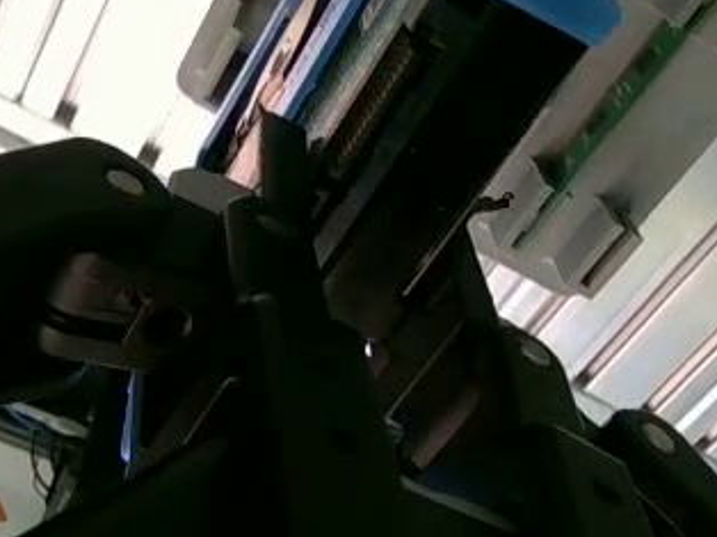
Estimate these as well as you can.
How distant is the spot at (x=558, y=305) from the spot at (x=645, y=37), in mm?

132

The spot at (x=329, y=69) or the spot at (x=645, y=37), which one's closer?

spot at (x=329, y=69)

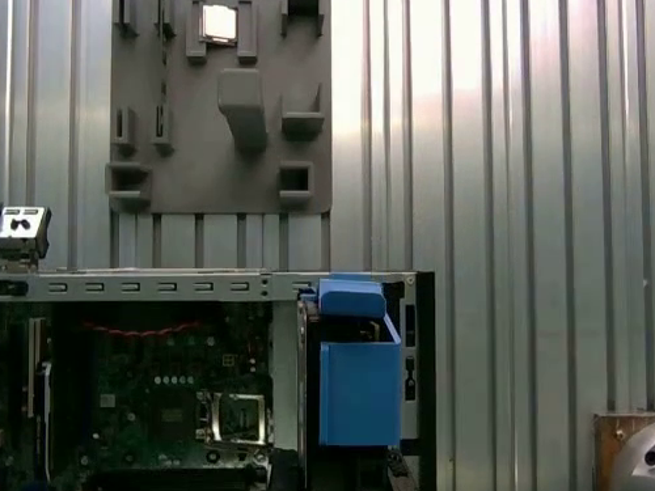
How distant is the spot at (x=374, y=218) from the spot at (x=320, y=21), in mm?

192

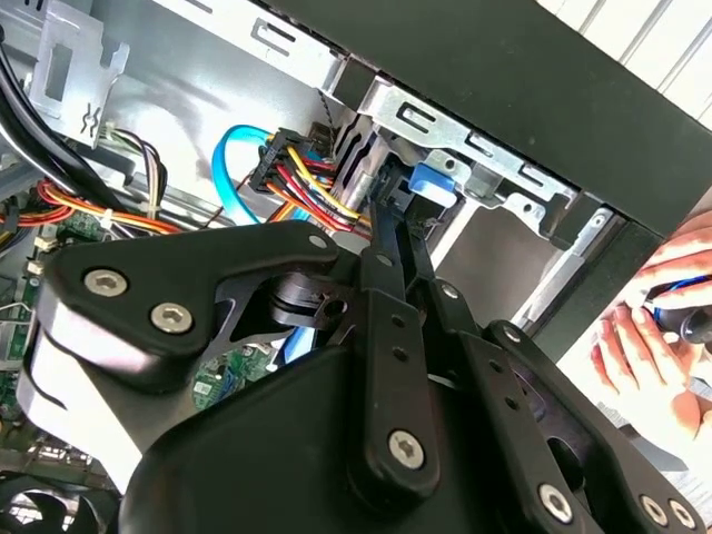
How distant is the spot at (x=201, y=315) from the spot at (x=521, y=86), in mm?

112

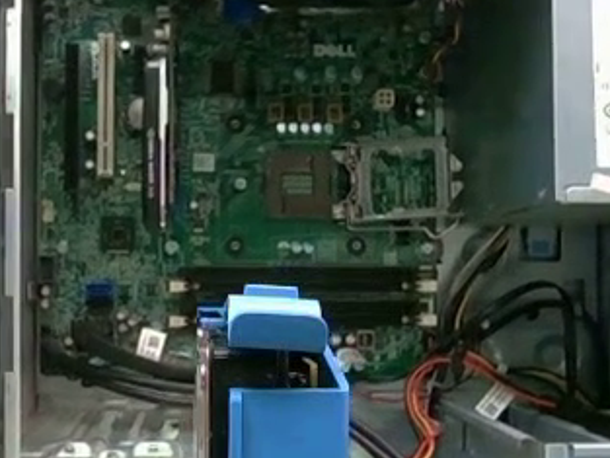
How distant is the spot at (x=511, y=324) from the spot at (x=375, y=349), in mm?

91

